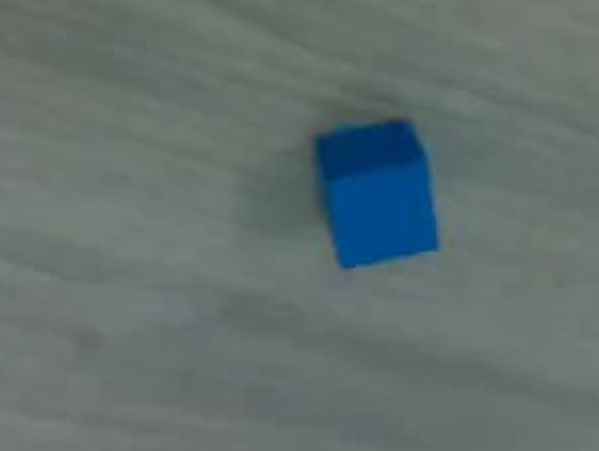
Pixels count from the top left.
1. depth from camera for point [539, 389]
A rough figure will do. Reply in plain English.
About 0.36 metres from the camera.
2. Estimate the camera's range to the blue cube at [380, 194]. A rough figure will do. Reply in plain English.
It's 0.29 metres away.
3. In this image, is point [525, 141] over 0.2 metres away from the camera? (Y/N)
Y
